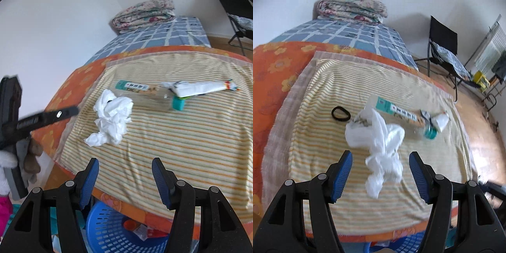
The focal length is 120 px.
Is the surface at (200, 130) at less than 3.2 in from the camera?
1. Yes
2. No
2
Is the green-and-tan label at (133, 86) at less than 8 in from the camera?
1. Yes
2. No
2
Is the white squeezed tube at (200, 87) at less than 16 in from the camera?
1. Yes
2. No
1
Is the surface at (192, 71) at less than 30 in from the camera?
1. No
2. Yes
2
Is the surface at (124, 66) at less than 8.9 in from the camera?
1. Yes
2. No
2
